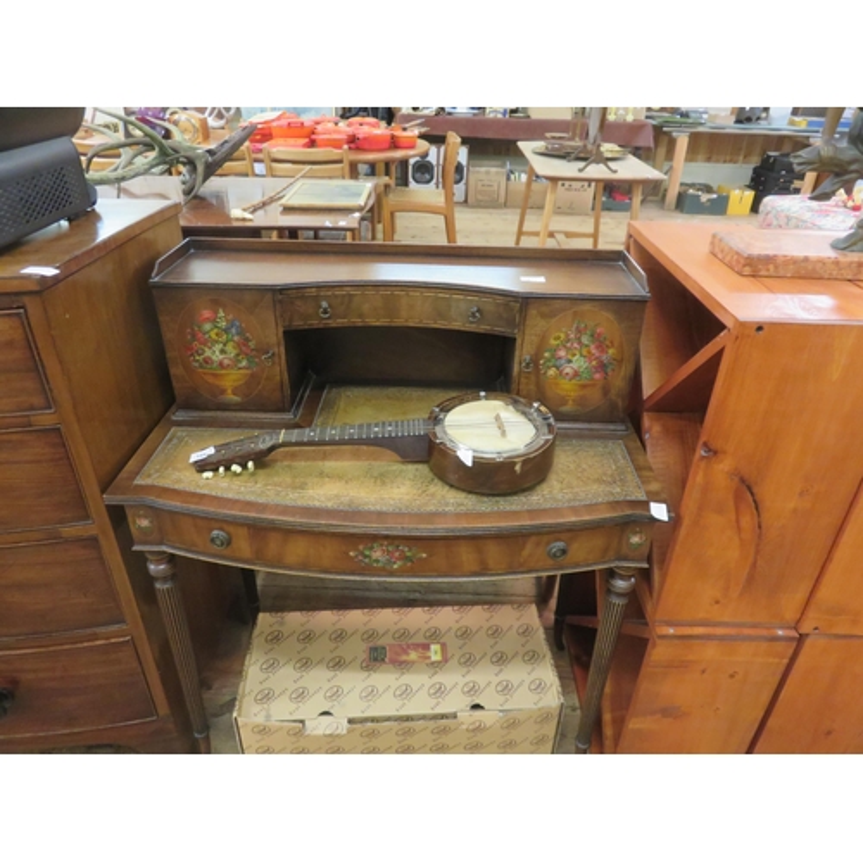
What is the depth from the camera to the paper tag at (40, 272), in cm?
88.1
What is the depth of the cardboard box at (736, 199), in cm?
544.5
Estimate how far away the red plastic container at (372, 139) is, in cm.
342.8
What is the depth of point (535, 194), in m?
5.633
